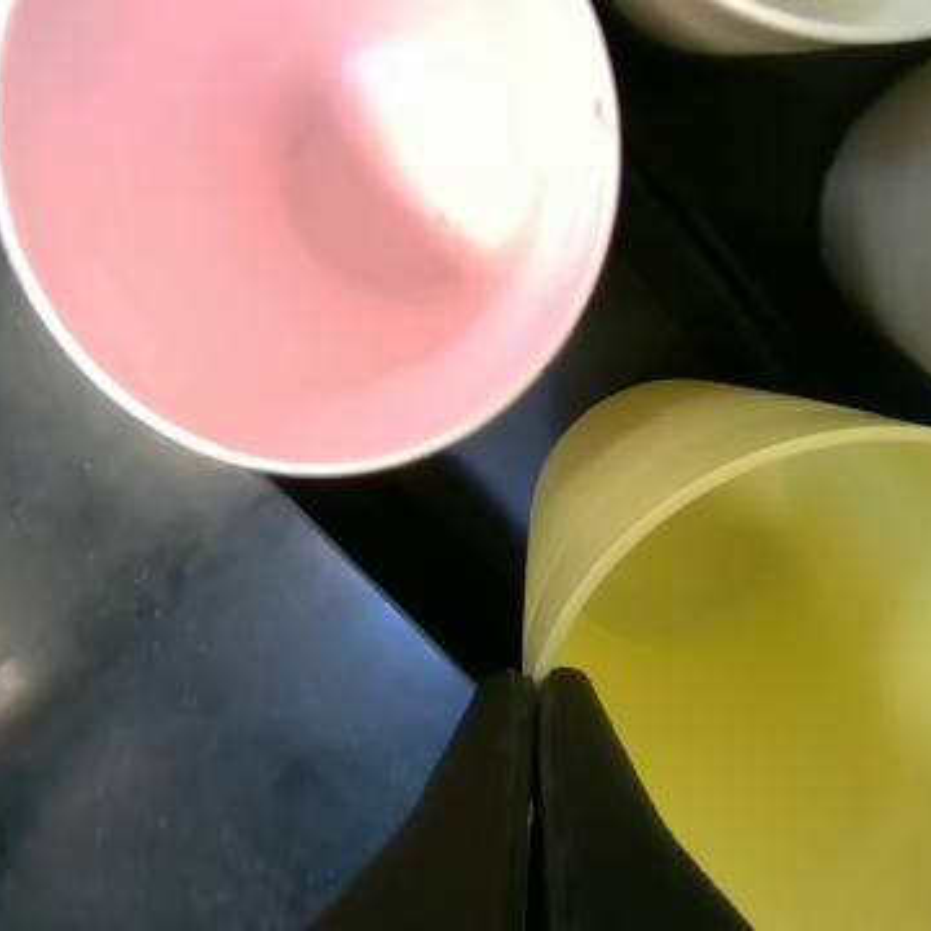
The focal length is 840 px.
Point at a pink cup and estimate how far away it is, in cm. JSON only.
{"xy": [301, 221], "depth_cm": 16.4}
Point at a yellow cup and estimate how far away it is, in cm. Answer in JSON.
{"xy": [846, 676], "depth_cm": 14.7}
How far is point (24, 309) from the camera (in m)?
0.195
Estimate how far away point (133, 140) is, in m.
0.114
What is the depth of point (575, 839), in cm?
6.4
